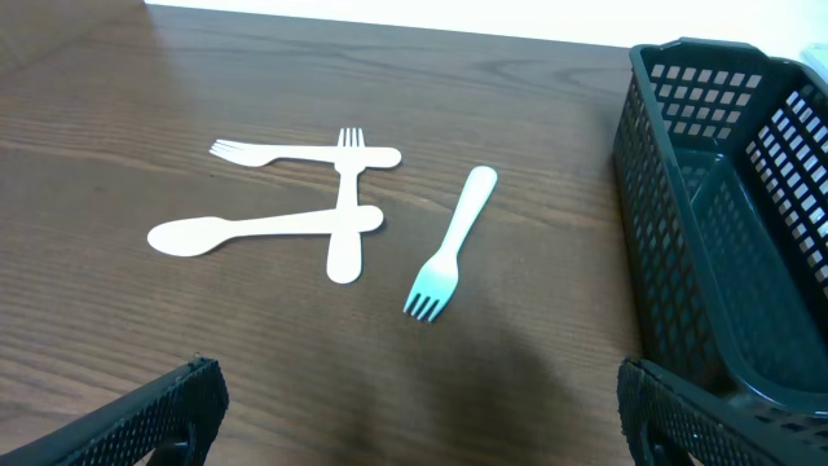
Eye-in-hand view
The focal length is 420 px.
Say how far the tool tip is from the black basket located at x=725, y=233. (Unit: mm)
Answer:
311 millimetres
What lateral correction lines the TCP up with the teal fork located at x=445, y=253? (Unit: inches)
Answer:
right by 0.8 inches
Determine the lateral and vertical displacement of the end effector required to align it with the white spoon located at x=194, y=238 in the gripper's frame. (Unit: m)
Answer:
left by 0.152 metres, down by 0.057 metres
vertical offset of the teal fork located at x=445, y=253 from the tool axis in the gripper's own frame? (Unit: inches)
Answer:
down by 2.6 inches
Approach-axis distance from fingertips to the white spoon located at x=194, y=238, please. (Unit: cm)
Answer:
18.4 centimetres
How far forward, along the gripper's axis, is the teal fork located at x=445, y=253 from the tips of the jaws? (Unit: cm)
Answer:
18.1 centimetres
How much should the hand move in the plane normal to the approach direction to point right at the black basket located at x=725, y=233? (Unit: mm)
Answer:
right by 226 millimetres, down by 62 millimetres
